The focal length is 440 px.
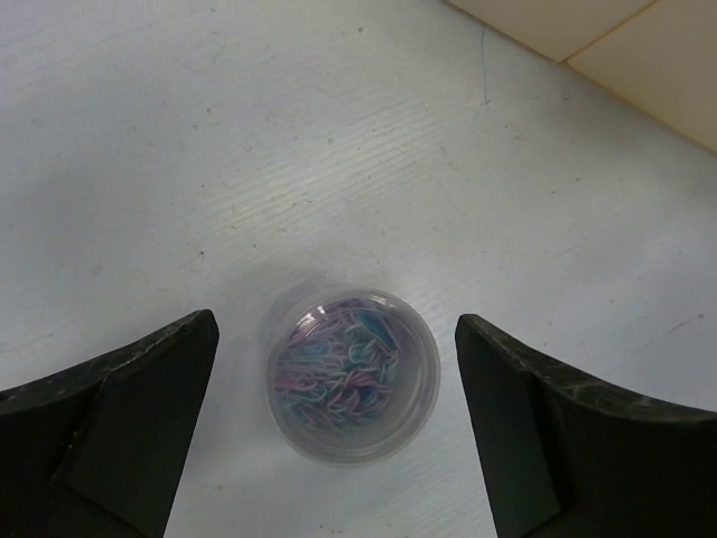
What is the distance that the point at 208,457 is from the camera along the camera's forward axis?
18.5 cm

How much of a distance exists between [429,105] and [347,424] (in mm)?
139

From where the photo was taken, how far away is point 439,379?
19.6cm

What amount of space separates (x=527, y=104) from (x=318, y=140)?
0.323 ft

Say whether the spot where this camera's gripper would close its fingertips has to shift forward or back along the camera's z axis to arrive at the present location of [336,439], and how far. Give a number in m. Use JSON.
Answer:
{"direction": "forward", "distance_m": 0.018}

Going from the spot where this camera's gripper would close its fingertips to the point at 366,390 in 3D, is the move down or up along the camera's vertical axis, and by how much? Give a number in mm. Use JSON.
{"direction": "down", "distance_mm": 27}

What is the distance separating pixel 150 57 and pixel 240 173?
0.057 m

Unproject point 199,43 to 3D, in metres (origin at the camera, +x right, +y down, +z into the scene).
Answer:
(-0.061, -0.093, 0.176)

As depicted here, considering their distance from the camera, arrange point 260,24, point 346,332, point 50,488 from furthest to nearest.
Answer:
1. point 260,24
2. point 346,332
3. point 50,488

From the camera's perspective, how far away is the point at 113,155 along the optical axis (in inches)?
6.81

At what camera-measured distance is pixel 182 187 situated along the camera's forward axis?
178 mm

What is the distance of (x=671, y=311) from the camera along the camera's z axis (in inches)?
8.64

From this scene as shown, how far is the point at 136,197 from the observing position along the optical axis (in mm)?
175

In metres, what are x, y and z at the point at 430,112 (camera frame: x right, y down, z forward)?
(0.036, -0.071, 0.194)

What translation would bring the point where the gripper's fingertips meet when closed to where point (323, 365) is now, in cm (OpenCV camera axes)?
(-0.4, 1.7, 1.1)

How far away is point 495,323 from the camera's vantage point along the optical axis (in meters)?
0.204

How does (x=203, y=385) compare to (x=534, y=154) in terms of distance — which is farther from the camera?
(x=534, y=154)

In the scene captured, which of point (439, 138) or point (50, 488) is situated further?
point (439, 138)

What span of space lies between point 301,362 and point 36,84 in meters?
0.147

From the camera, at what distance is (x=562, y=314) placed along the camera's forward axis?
0.209 m

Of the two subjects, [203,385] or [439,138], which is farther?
[439,138]

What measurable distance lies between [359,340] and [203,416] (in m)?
0.077

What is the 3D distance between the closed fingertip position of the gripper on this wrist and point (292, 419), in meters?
0.044

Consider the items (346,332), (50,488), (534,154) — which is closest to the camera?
(50,488)

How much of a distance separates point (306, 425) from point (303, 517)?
0.190 feet

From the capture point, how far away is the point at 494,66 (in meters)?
0.198

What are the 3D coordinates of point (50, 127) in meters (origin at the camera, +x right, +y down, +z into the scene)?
(-0.116, -0.057, 0.169)
